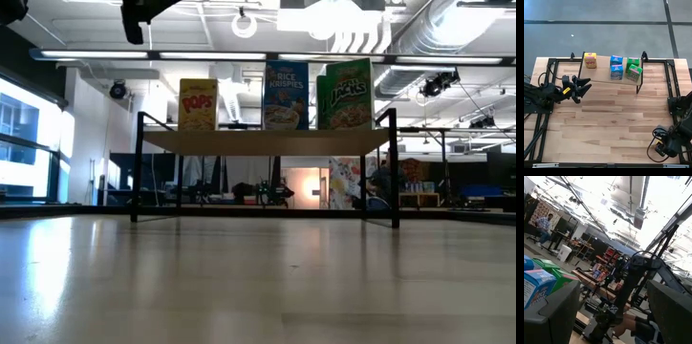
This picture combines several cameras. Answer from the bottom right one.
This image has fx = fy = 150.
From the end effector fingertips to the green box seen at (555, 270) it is 269 mm.
